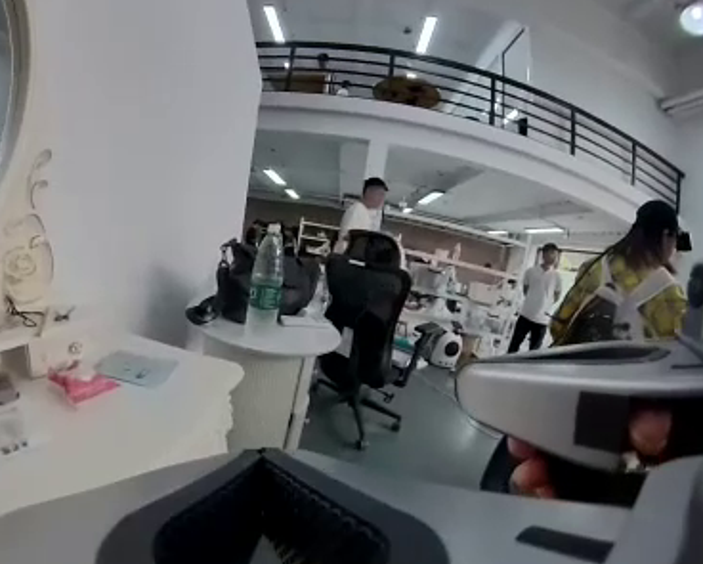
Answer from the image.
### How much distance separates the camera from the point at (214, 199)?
~122.5 cm

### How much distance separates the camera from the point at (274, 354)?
~73.3 cm

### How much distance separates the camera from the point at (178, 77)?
~72.9 cm

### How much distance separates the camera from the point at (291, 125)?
~321.4 cm

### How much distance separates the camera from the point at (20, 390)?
~22.4 cm

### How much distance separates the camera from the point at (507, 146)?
~338.9 cm

